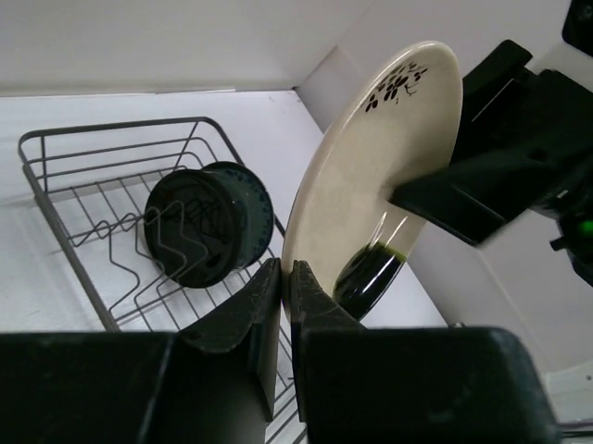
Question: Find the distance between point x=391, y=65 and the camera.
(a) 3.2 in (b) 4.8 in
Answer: b

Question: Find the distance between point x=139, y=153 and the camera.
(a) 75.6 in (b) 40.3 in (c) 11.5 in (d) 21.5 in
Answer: d

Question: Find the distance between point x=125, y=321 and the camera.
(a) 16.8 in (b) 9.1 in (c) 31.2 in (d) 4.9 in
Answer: a

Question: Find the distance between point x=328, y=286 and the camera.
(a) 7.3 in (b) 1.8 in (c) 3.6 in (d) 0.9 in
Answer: a

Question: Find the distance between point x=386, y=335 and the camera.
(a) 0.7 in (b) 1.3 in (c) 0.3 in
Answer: b

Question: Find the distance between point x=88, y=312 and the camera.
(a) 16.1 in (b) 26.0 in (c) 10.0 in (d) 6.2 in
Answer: a

